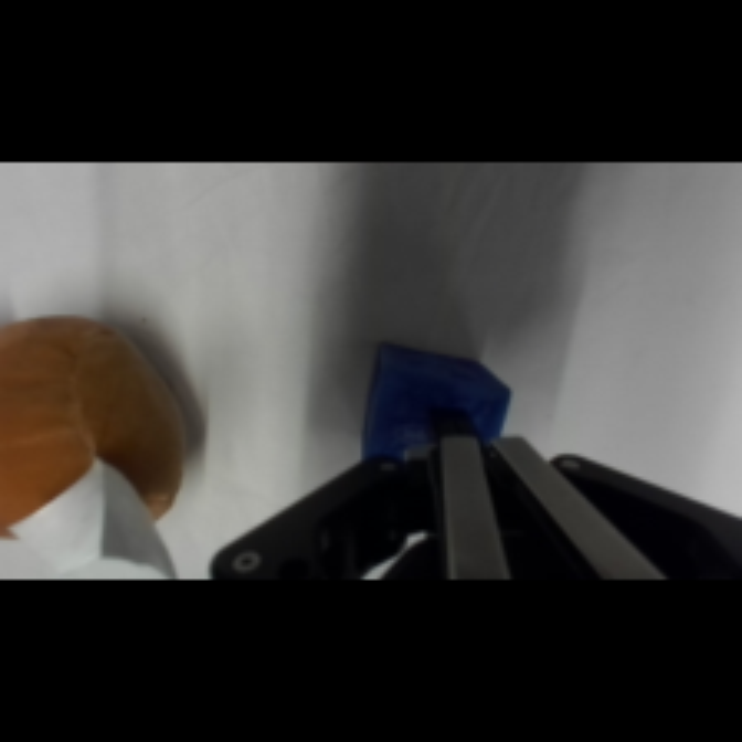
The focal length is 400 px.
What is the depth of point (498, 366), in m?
0.213
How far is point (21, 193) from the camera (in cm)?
19.3
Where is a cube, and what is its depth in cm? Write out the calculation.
Location: (428, 395)
Edges: (368, 401), (503, 413)
Size in the image = sqrt((503 - 368)^2 + (413 - 401)^2) = 136 px
True size: about 5.5 cm
Depth = focal length * true size / size in the image = 400 * 5.5 / 136 = 16.2 cm
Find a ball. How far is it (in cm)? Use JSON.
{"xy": [84, 405], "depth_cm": 15.2}
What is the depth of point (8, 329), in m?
0.158
